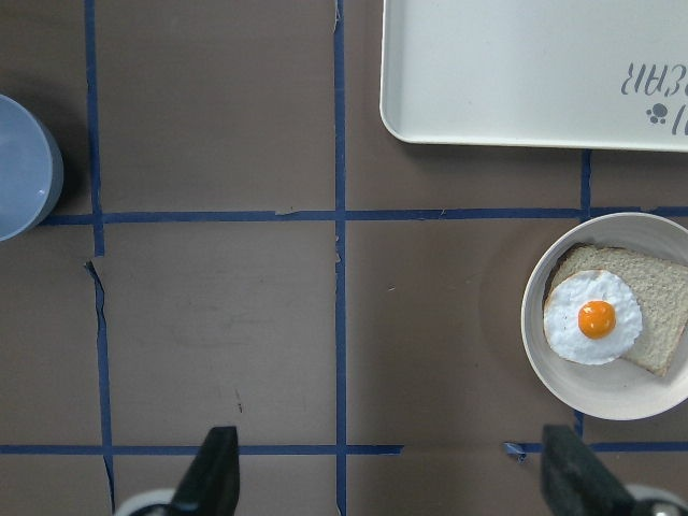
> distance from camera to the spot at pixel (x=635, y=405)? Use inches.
19.3 in
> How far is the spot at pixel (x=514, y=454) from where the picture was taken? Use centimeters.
51.2 cm
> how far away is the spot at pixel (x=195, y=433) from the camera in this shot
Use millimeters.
515 mm
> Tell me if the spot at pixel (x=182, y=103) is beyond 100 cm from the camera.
no
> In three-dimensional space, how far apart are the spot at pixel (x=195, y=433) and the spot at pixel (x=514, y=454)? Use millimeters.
329 mm
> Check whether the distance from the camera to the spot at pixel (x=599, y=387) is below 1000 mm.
yes
